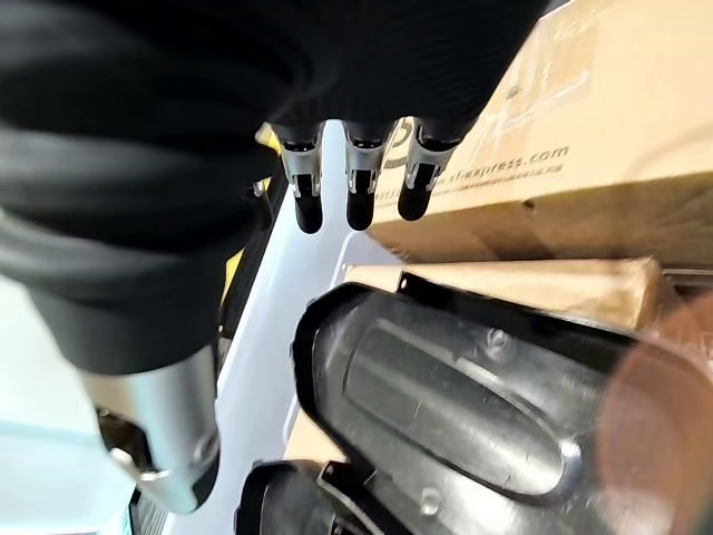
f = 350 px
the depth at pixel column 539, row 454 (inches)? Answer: 6.1 inches
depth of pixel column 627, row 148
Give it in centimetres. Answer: 15.3 centimetres
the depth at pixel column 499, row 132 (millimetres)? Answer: 211 millimetres
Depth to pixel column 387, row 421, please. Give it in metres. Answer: 0.220 metres
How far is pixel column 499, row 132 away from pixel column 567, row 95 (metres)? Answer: 0.036 metres
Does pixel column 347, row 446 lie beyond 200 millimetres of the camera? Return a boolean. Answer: True
